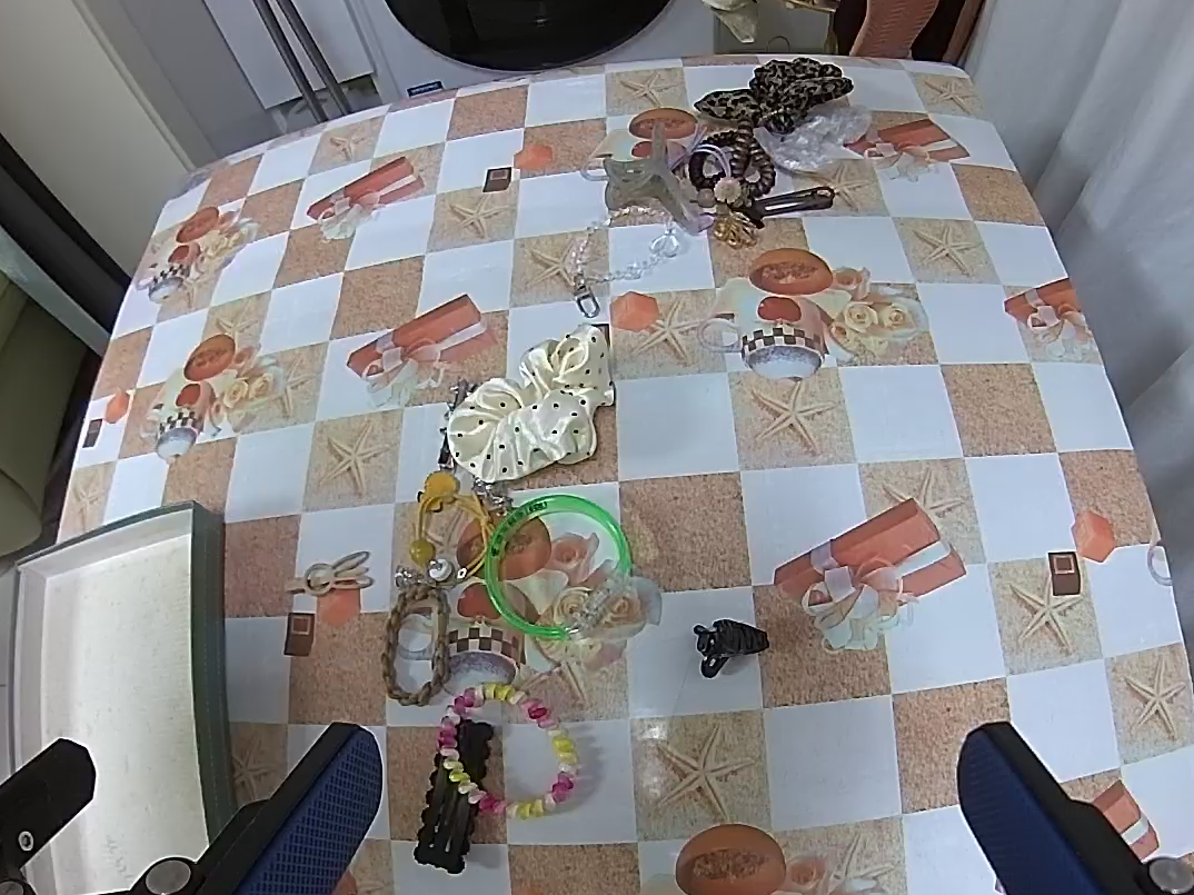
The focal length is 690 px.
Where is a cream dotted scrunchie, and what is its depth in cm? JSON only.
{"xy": [536, 423], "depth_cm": 34.2}
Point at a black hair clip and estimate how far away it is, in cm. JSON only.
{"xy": [455, 806], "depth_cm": 31.4}
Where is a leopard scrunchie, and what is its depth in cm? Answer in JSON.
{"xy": [775, 89], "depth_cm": 42.7}
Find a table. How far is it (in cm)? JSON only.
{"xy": [908, 445], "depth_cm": 37.3}
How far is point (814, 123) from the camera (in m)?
0.433
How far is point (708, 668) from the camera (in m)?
0.333
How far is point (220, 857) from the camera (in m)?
0.069
